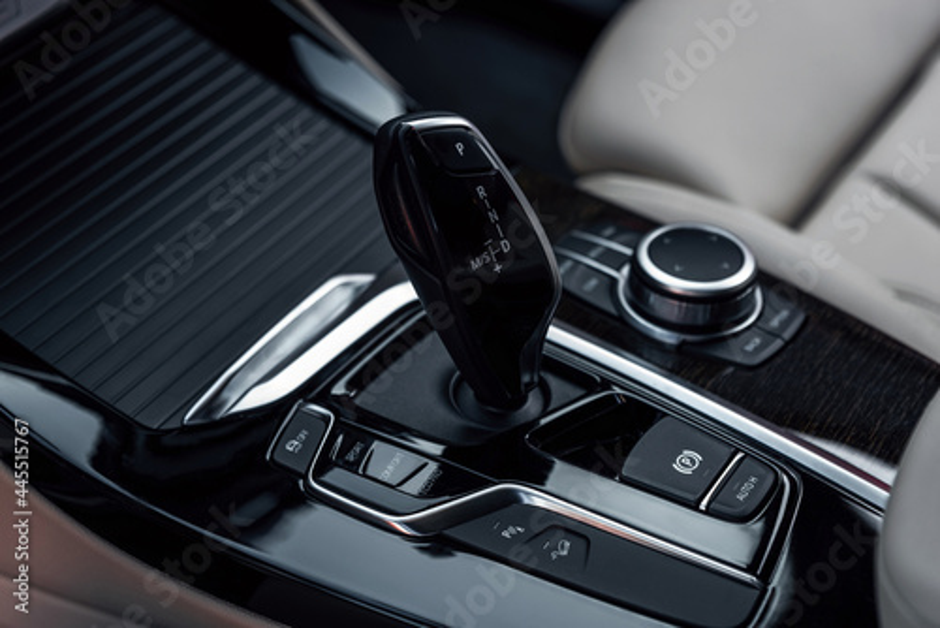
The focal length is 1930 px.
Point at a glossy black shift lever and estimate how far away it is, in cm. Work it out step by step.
Location: (469, 252)
Opposite edges: (416, 117), (525, 399)
Size in the image = sqrt((525 - 416)^2 + (399 - 117)^2) = 302 px
True size ≈ 10.4 cm
Depth = focal length * true size / size in the image = 1930 * 10.4 / 302 = 66.5 cm
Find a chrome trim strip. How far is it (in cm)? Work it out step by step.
Location: (497, 502)
Opposite edges: (309, 476), (756, 578)
Size in the image = sqrt((756 - 309)^2 + (578 - 476)^2) = 458 px
True size ≈ 16.1 cm
Depth = focal length * true size / size in the image = 1930 * 16.1 / 458 = 67.8 cm
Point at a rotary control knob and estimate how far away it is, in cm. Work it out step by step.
Location: (690, 284)
Opposite edges: (619, 286), (756, 282)
Size in the image = sqrt((756 - 619)^2 + (286 - 282)^2) = 137 px
True size ≈ 5.3 cm
Depth = focal length * true size / size in the image = 1930 * 5.3 / 137 = 74.7 cm
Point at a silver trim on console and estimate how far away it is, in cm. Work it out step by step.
Location: (281, 354)
Opposite edges: (183, 422), (371, 275)
Size in the image = sqrt((371 - 183)^2 + (422 - 275)^2) = 239 px
True size ≈ 9.1 cm
Depth = focal length * true size / size in the image = 1930 * 9.1 / 239 = 73.5 cm
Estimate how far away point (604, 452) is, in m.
0.70
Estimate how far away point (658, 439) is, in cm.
70.0
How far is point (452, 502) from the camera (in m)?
0.68
